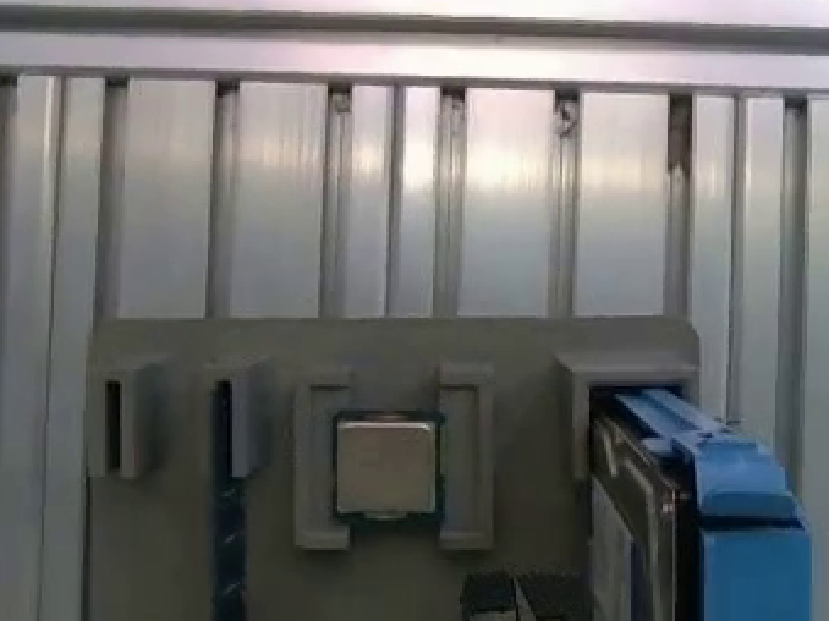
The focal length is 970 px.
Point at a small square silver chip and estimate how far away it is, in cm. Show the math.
Position in the image: (390, 458)
Edges: (386, 416), (386, 517)
Span in the image = 517 - 416 = 101 px
Physical span ≈ 3.3 cm
Distance from the camera = focal length * physical span / span in the image = 970 * 3.3 / 101 = 31.7 cm
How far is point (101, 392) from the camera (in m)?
0.310
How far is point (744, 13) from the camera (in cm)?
33.8
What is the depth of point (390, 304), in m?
0.338
